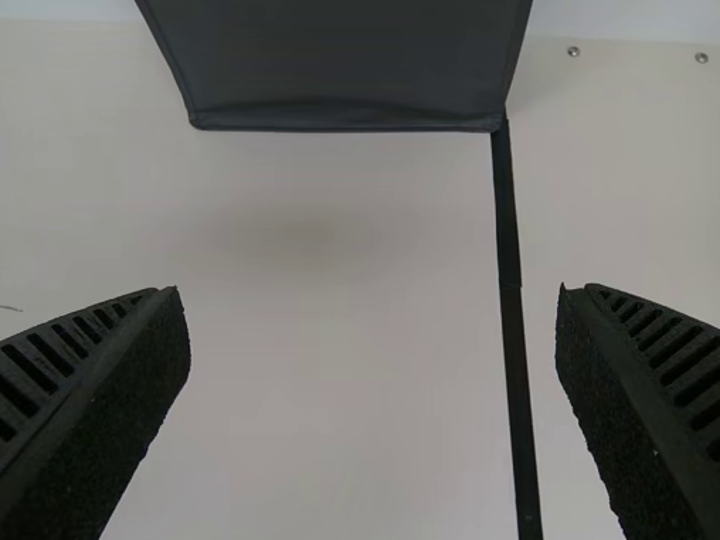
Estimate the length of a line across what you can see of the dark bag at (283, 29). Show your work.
True size ~ 28.9 cm
Edge pixels: (150, 29), (523, 29)
Size in the image = 523 - 150 = 373 px
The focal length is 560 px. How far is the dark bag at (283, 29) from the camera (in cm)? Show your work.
Depth = focal length * true size / size in the image = 560 * 28.9 / 373 = 43.4 cm
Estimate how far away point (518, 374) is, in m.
0.44
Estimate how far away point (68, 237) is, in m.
0.47
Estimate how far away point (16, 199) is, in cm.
48.6
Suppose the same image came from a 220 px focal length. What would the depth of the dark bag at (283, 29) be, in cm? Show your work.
Depth = focal length * true size / size in the image = 220 * 28.9 / 373 = 17.0 cm
